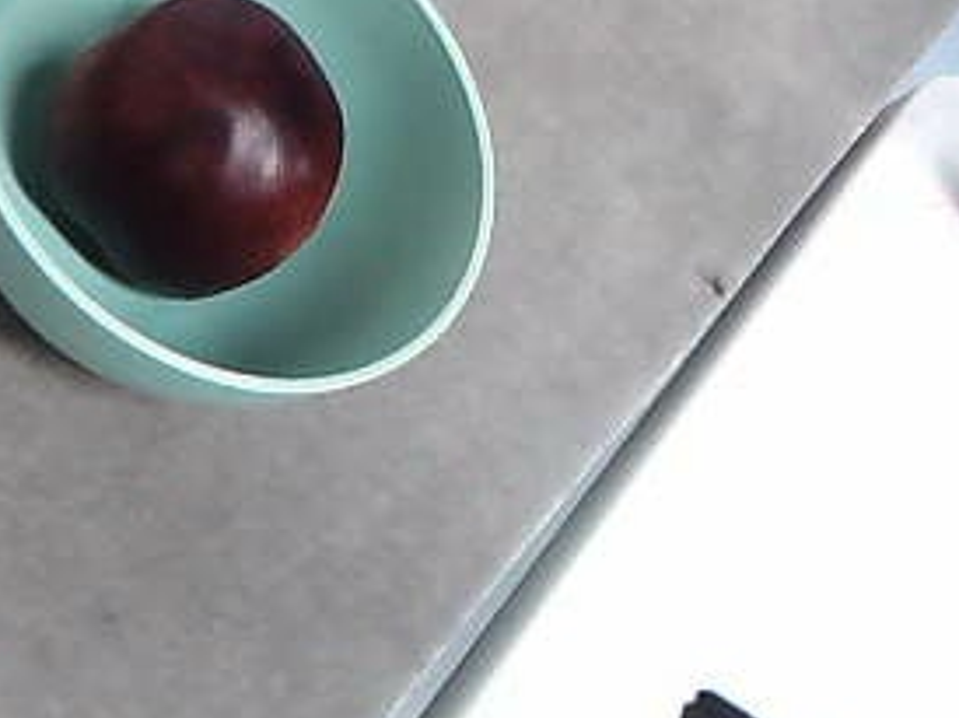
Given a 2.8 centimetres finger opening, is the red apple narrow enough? nope
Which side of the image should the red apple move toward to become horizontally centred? right
